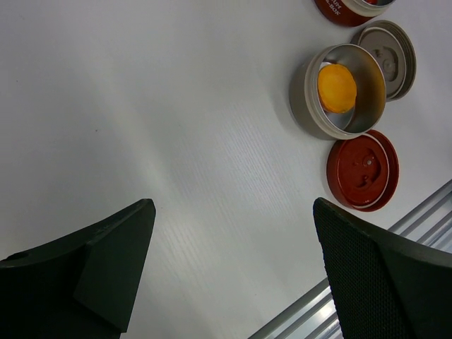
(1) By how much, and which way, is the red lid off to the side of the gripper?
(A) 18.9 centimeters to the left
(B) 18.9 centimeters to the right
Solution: B
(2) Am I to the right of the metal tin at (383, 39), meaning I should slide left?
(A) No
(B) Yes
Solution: A
